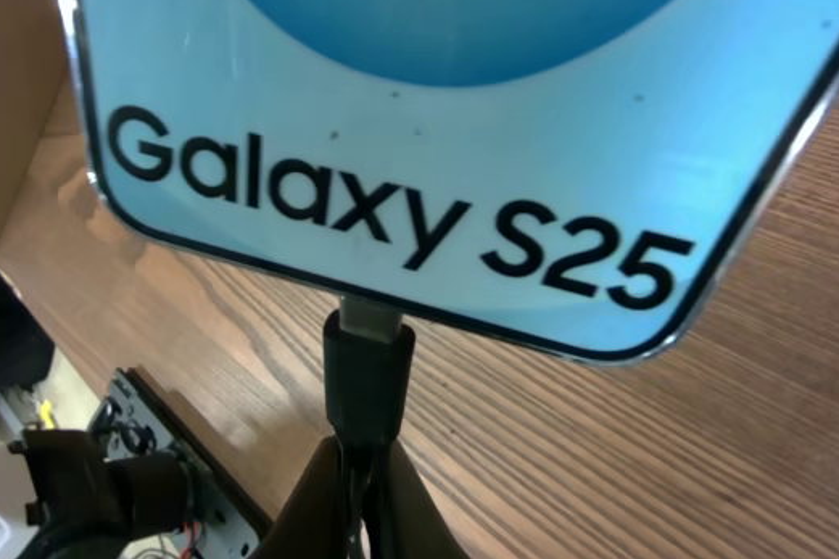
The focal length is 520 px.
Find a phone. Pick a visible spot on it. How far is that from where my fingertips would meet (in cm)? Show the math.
Where the fingertips would meet: at (360, 461), depth ≈ 9.5 cm
Phone: at (487, 152), depth ≈ 5.1 cm
Forward = object depth - fingertip depth = 5.1 - 9.5 = -4.4 cm
Right of the fingertips ≈ 1.2 cm
Down from the fingertips ≈ -4.6 cm
Straight-line distance = √(forward² + right² + down²) = √((-4.4)² + 1.2² + (-4.6)²) = 6.5 cm
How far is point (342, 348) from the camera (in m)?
0.084
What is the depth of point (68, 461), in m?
0.341
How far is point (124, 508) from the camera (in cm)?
36.9
